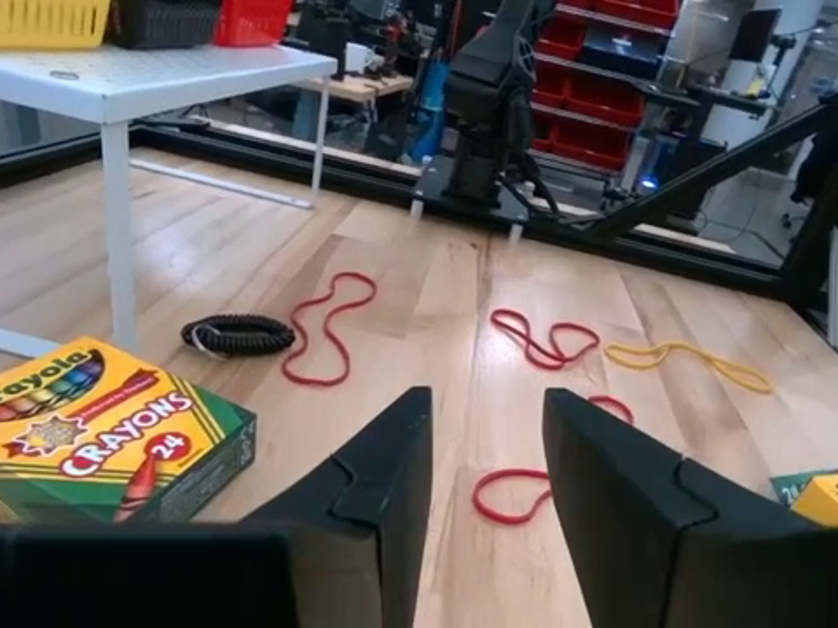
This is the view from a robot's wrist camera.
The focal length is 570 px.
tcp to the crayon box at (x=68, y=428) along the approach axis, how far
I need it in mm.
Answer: 85 millimeters.
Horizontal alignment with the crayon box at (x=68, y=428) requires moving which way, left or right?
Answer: Left.
